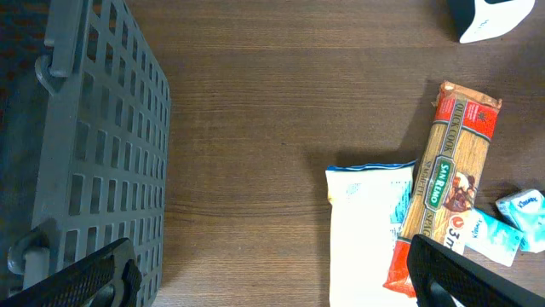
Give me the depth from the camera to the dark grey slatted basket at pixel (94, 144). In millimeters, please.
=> Roughly 192 mm.
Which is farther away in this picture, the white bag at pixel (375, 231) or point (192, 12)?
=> It's point (192, 12).
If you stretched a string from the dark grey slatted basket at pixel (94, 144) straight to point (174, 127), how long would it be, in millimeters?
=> I'd say 248 mm.
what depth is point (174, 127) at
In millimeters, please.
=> About 436 mm from the camera.
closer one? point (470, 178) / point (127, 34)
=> That's point (127, 34).
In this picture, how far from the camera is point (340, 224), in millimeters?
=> It's roughly 381 mm from the lens.
